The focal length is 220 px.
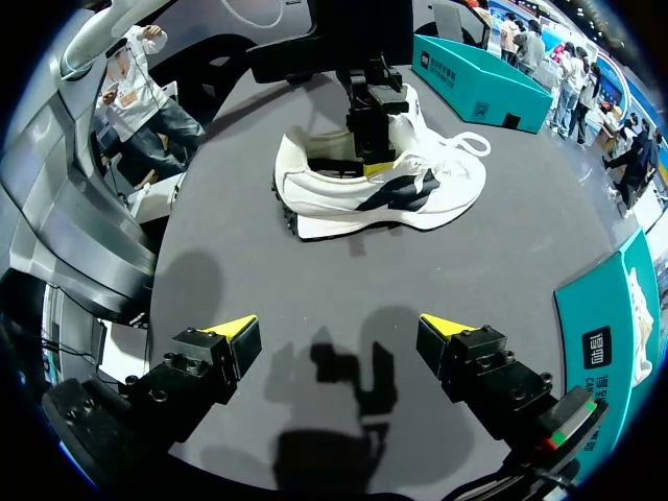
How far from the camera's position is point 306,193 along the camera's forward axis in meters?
0.208

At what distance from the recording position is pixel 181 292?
252 mm

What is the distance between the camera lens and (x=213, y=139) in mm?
420

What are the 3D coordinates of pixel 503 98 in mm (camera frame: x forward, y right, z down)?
(316, 372, -320)

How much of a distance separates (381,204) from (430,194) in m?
0.064

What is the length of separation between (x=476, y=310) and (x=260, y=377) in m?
0.261

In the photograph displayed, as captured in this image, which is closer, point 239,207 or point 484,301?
point 484,301

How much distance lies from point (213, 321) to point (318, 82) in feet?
2.047

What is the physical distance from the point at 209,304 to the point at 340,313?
170 millimetres

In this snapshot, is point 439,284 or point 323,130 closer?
point 439,284

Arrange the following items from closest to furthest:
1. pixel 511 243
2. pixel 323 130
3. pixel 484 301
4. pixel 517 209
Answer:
pixel 484 301 < pixel 511 243 < pixel 517 209 < pixel 323 130

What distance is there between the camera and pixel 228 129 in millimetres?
430

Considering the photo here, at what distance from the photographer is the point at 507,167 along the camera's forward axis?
1.062ft

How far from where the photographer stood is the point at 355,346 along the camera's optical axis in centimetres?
21.4

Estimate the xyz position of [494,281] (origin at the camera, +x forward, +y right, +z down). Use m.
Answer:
(0.231, 0.200, 0.053)

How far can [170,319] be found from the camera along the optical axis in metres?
0.232

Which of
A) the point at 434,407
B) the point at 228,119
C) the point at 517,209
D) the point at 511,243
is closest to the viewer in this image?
the point at 434,407

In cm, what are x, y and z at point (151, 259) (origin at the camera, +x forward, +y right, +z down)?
(49.9, -57.4, 5.9)

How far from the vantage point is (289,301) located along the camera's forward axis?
0.795 feet

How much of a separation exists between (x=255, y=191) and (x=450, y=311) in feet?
1.052

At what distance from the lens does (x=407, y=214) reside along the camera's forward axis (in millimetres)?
255

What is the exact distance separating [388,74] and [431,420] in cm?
31.6

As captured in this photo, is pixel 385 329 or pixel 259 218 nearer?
pixel 385 329
